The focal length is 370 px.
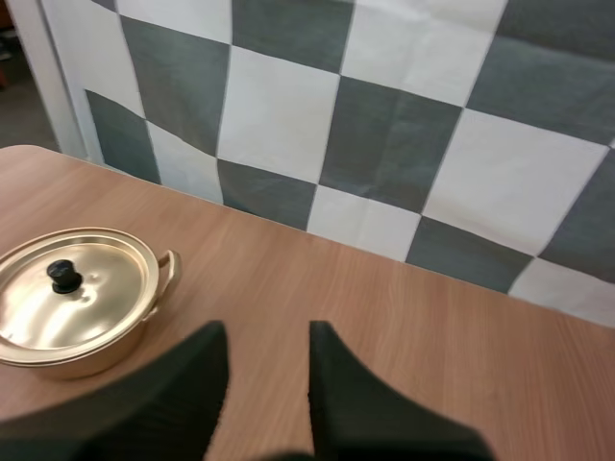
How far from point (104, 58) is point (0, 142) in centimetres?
170.8

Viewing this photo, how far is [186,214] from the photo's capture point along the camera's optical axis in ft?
1.89

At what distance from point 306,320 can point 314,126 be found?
260 mm

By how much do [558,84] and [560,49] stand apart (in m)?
0.03

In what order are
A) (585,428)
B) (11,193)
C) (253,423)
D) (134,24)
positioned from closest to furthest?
(253,423) → (585,428) → (134,24) → (11,193)

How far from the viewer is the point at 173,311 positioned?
1.479ft

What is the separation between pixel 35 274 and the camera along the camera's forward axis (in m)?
0.37

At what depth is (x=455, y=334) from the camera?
1.576 feet

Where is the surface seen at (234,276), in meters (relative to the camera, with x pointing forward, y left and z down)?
(0.503, 0.101, 0.056)

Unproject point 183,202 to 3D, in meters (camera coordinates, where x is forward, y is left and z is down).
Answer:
(0.596, 0.203, -0.052)

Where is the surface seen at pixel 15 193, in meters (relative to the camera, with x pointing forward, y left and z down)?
(0.562, 0.448, -0.062)

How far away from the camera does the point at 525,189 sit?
45.0 cm

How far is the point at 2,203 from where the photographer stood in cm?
54.3

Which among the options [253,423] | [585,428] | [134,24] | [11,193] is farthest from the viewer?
[11,193]

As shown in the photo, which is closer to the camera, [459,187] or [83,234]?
[83,234]

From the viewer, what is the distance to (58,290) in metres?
0.36

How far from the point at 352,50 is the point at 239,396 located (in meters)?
0.42

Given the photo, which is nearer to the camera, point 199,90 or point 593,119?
point 593,119

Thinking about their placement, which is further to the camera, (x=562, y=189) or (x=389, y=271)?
(x=389, y=271)

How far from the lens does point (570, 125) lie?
400 millimetres

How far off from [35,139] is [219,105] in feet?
6.04

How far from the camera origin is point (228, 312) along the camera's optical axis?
460 mm

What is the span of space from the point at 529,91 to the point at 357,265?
30.1 centimetres
